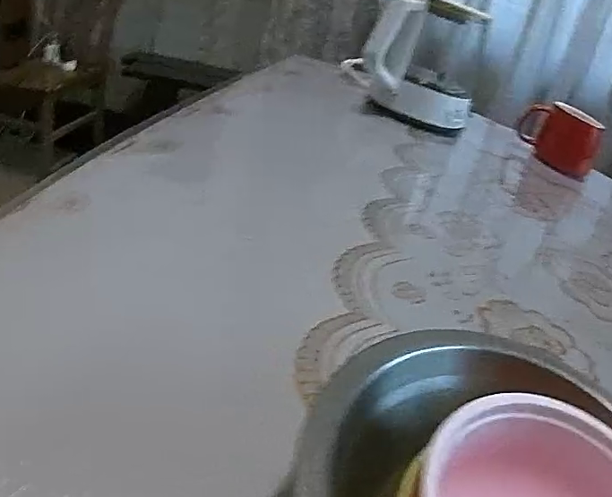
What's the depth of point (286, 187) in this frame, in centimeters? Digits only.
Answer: 42.1
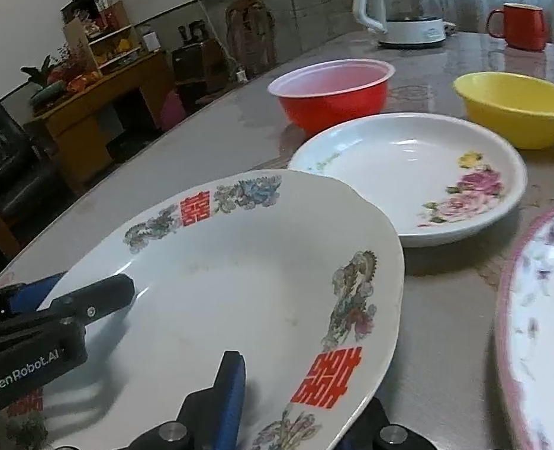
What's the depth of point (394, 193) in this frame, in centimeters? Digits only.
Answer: 22.4
